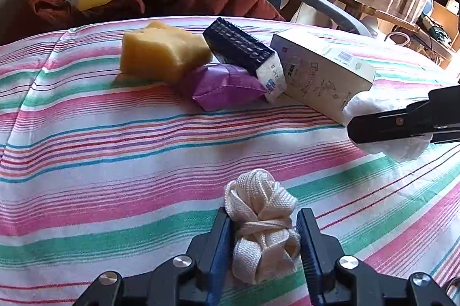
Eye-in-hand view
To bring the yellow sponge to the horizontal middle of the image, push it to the right.
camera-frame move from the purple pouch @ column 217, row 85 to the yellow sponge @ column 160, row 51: 2.0 inches to the left, 1.4 inches up and 0.7 inches forward
